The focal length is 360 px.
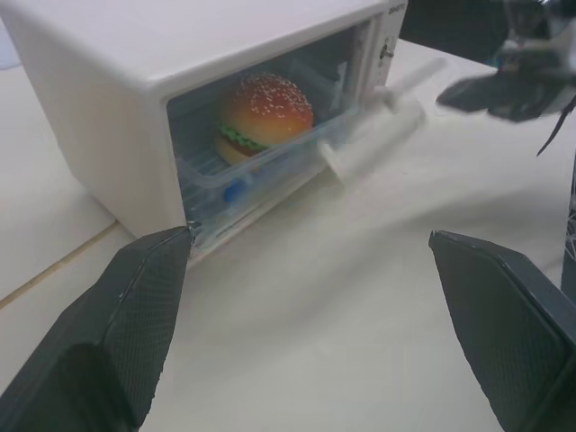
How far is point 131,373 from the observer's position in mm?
64

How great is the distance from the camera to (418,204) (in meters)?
0.386

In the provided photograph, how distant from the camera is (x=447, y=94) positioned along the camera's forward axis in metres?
0.313

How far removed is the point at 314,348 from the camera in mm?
270

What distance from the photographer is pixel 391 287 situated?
1.020 ft

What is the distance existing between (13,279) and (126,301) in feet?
1.023

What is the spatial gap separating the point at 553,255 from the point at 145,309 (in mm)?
399

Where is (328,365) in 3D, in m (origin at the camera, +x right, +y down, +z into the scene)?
(0.029, 0.110, 0.261)

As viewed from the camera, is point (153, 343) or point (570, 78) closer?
point (153, 343)

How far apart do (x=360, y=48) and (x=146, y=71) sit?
0.208m

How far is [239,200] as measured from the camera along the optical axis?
0.944ft

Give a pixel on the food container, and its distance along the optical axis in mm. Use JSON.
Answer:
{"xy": [271, 153], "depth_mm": 282}

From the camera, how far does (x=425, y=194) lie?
15.63 inches

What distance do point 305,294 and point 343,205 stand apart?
0.388 ft

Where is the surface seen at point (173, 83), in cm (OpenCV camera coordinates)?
(-5.6, -6.6, 17.2)

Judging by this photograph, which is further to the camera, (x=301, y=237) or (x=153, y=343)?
(x=301, y=237)

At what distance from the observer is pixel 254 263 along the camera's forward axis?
32.1 cm

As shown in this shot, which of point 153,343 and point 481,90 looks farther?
point 481,90
